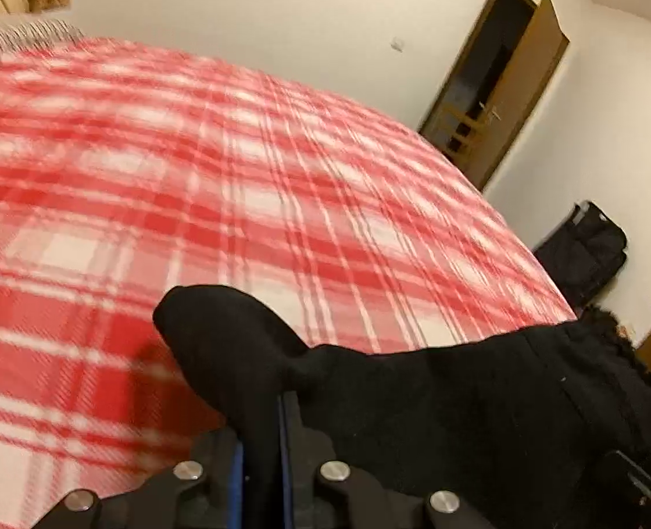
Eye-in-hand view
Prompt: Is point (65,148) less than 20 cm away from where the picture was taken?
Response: no

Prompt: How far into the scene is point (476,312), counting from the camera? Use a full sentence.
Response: From where the picture was taken, point (476,312) is about 42.5 cm away.

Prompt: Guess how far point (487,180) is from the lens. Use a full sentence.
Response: The z-distance from the camera to point (487,180) is 285.3 cm.

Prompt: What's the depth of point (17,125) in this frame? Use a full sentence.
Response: The z-distance from the camera to point (17,125) is 31.0 cm.

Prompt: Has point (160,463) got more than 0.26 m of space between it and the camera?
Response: no

